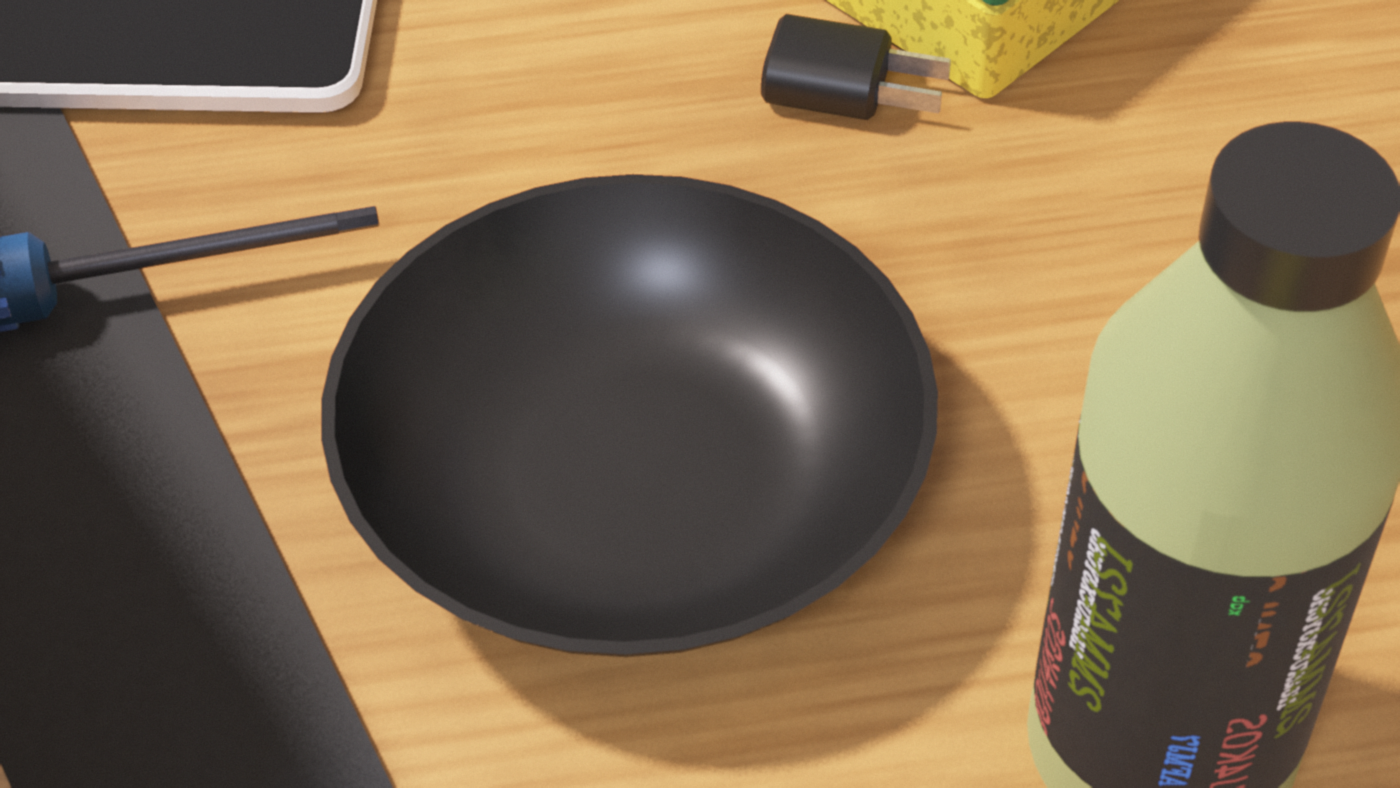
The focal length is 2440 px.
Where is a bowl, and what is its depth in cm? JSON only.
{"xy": [629, 414], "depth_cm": 56.6}
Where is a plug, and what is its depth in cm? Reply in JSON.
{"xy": [843, 69], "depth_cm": 62.3}
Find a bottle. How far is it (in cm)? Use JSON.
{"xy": [1227, 481], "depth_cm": 40.6}
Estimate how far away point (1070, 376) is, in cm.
57.7
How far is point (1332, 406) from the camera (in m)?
0.400
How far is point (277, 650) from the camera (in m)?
0.527
